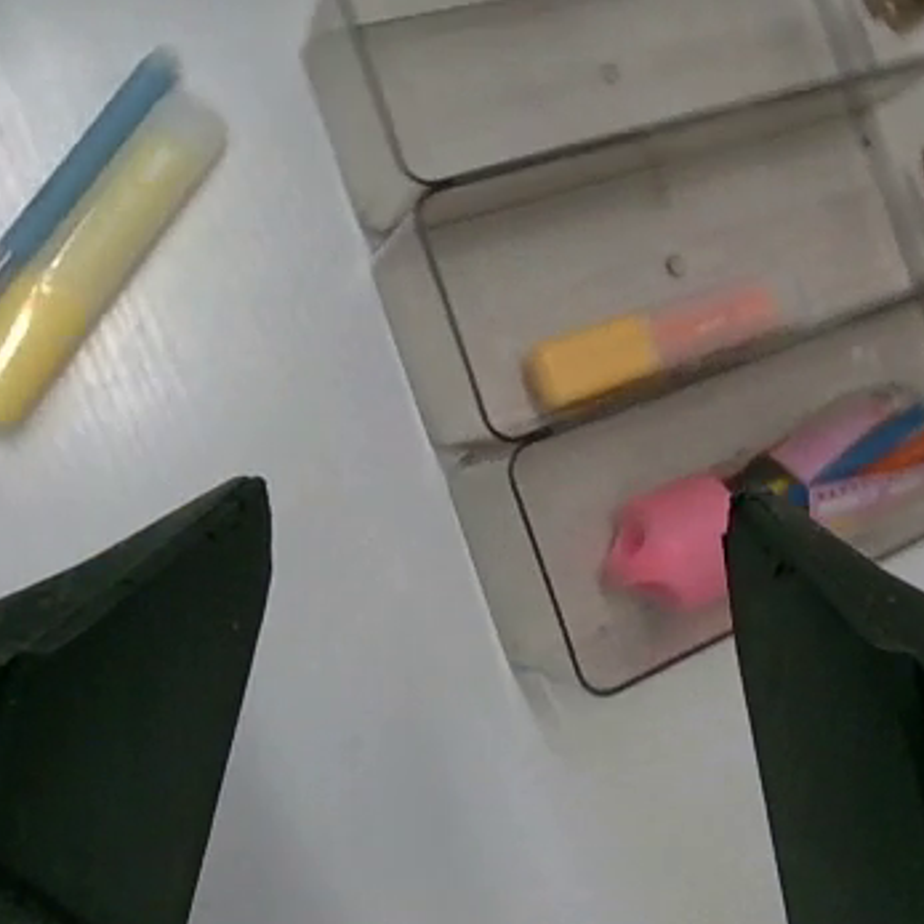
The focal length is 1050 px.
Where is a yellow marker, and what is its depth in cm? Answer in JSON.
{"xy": [27, 336], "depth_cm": 30.2}
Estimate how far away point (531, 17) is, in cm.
39.4
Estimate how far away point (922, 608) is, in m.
0.10
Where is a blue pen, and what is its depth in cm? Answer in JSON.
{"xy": [153, 78], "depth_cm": 33.4}
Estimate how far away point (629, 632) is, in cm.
37.3
